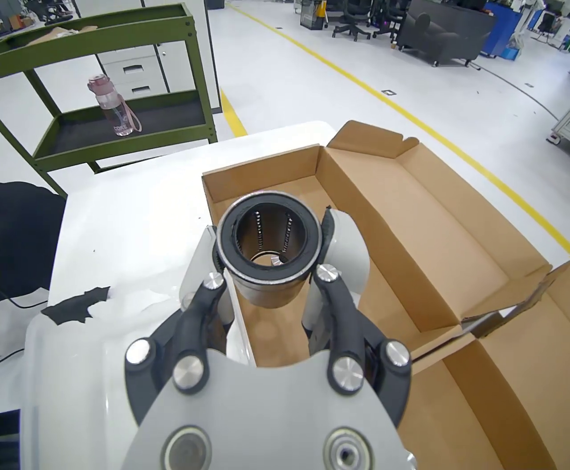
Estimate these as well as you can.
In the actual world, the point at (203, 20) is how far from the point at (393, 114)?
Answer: roughly 1.51 m
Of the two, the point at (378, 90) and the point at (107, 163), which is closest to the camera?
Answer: The point at (107, 163).
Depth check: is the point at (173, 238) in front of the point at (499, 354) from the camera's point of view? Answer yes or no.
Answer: no
